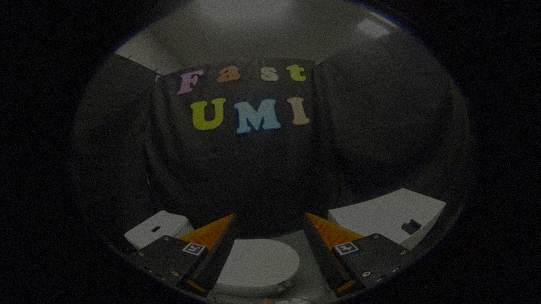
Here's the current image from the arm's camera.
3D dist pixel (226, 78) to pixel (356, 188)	1.662 m
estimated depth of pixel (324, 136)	1.134 m
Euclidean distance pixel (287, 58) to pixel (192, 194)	1.900 m
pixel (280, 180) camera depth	1.086 m
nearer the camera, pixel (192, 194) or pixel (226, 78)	Pixel (192, 194)
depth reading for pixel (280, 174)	1.086 m
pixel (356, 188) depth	0.944 m
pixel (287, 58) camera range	1.220 m
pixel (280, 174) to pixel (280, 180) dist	0.055 m
